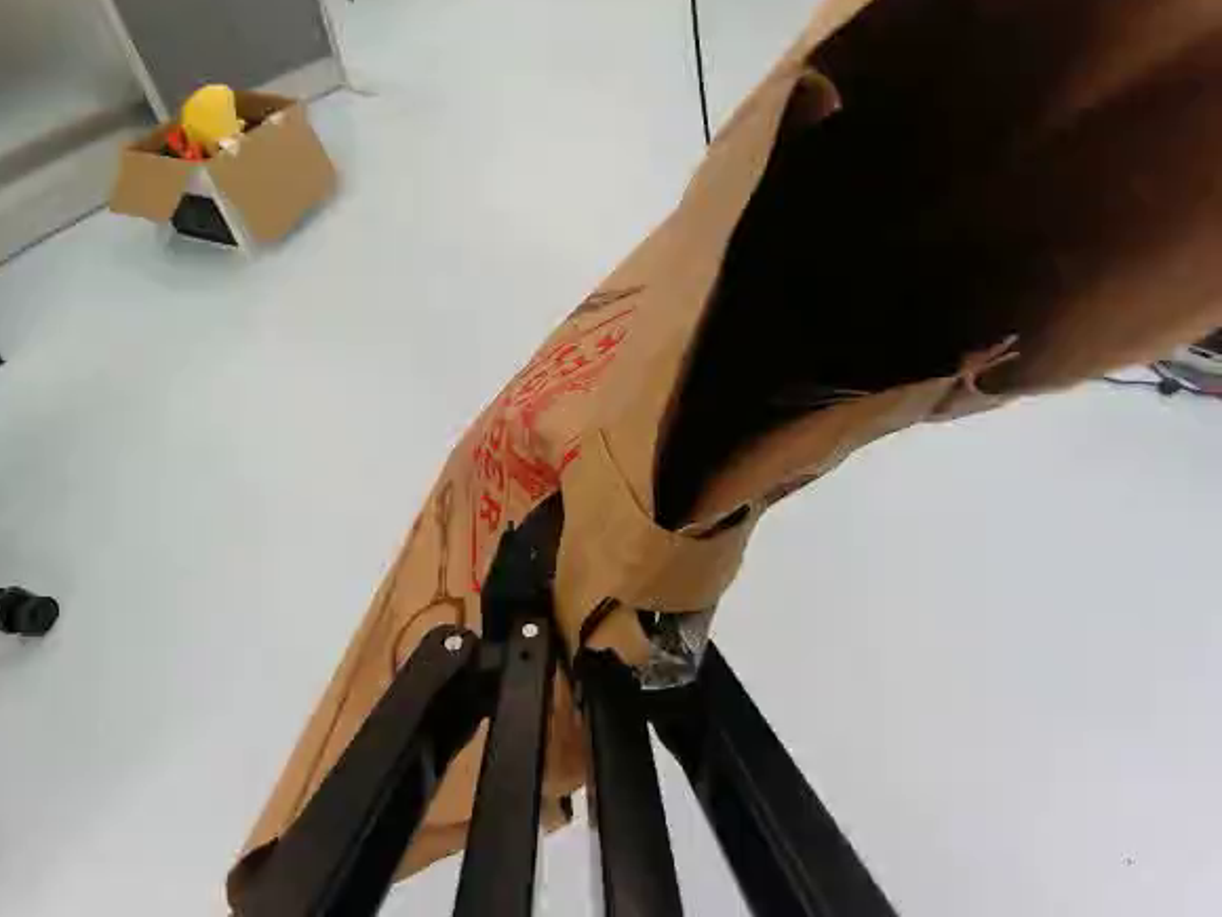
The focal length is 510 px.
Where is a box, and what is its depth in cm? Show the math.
Location: (241, 199)
Endpoints: (142, 217), (317, 139)
Size in the image = sqrt((317 - 142)^2 + (217 - 139)^2) = 192 px
Actual size ≈ 57.5 cm
Distance = focal length * actual size / size in the image = 510 * 57.5 / 192 = 152.7 cm
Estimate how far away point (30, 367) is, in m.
1.290
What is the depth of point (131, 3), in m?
1.494
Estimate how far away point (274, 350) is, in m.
1.332
